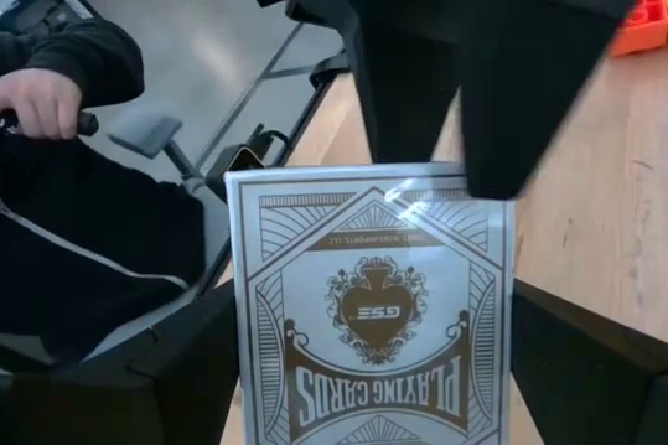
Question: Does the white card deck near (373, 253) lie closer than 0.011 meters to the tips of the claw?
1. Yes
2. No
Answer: 2.

